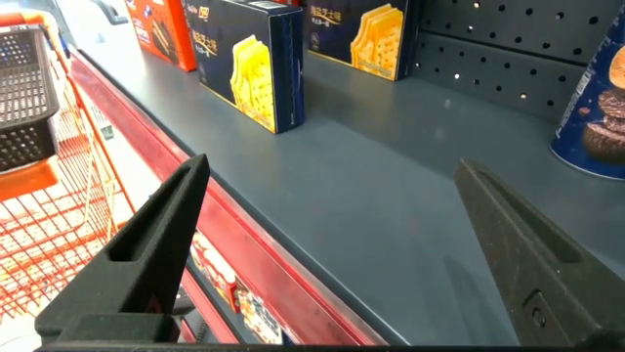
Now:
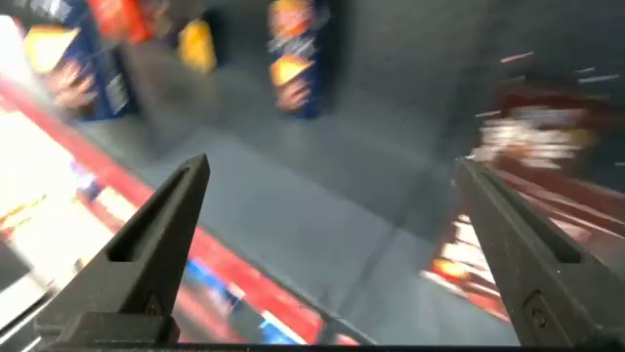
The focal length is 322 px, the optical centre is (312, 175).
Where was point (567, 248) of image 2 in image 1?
on the gripper
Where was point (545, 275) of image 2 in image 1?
on the gripper
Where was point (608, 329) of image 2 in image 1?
on the gripper
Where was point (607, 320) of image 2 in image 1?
on the gripper
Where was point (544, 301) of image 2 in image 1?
on the gripper
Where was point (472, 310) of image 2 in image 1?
out of view
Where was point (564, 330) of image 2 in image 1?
on the gripper
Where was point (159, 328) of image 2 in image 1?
on the gripper
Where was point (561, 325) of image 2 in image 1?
on the gripper
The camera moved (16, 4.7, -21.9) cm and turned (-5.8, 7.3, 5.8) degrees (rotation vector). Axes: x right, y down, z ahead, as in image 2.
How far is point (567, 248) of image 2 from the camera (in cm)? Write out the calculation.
In image 1: it moves with the camera, so can't triangulate
Estimated depth: about 7.9 cm
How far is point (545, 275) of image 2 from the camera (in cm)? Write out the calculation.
In image 1: it moves with the camera, so can't triangulate
Estimated depth: about 7.2 cm
